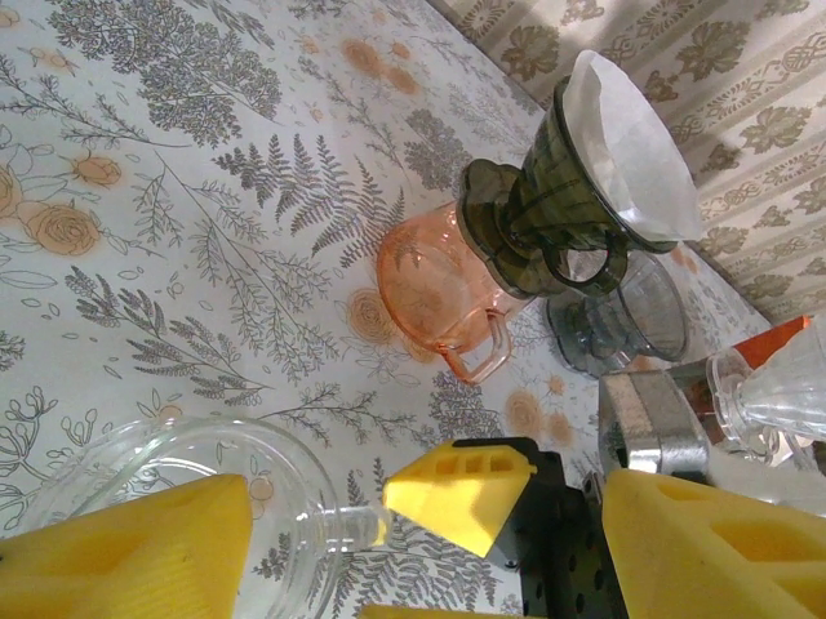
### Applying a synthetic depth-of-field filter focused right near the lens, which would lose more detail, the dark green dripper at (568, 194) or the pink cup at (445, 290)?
the pink cup

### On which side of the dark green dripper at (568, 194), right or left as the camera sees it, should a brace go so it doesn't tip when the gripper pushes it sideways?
right

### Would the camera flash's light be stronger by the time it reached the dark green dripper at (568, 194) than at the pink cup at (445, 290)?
yes

